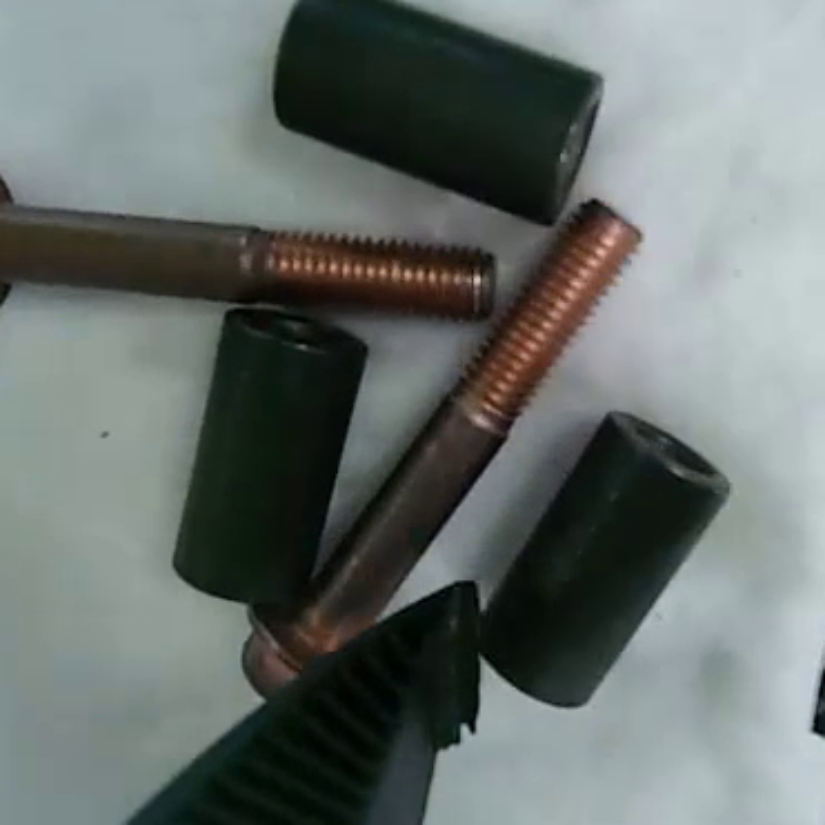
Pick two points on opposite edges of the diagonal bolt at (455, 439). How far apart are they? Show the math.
Actual size ~ 8.0 cm
Endpoints: (262, 690), (625, 220)
Apparent size = sqrt((625 - 262)**2 + (690 - 220)**2) = 594 px
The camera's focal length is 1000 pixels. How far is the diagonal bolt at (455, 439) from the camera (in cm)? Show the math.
Distance = focal length * actual size / apparent size = 1000 * 8.0 / 594 = 13.5 cm
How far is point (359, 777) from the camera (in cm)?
9.8
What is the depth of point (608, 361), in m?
0.132
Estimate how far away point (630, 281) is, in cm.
12.9
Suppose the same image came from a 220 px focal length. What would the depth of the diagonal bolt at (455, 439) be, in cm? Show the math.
Distance = focal length * actual size / apparent size = 220 * 8.0 / 594 = 3.0 cm
